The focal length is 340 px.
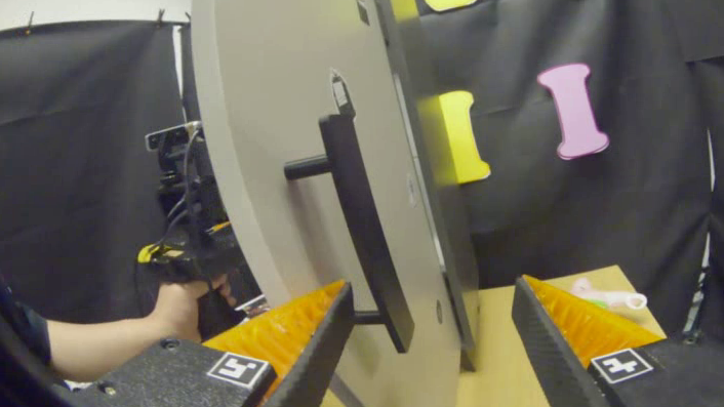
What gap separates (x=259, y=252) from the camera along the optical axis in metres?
0.15

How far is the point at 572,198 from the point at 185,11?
1.87m

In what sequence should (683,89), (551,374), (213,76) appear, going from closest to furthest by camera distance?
(551,374), (213,76), (683,89)

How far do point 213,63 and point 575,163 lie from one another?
970 mm

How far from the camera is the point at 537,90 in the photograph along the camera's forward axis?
80.3cm

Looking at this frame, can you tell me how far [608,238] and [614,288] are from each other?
0.821 feet

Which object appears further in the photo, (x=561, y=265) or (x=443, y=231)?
(x=561, y=265)

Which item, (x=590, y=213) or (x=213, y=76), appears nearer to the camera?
(x=213, y=76)

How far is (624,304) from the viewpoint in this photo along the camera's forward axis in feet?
1.67

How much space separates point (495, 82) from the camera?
2.812 ft

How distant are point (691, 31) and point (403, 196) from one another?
1.00 metres

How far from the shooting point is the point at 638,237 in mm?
777

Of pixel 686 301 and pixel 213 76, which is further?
pixel 686 301

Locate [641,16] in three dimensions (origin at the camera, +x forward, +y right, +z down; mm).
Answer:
(547, 803, -605)

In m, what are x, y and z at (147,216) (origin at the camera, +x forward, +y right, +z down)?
(0.906, -0.704, 0.077)

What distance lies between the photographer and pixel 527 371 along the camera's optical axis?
1.788ft

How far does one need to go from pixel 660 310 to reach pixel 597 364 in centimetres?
133.9

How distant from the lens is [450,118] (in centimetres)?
93.4

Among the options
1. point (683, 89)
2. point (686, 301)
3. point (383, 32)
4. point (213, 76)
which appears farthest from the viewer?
point (686, 301)

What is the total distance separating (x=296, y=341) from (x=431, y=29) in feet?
3.44

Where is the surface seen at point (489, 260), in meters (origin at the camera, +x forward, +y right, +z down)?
(1.018, 0.411, 0.226)

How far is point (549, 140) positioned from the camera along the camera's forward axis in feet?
2.71

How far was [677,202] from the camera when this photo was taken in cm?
67.8
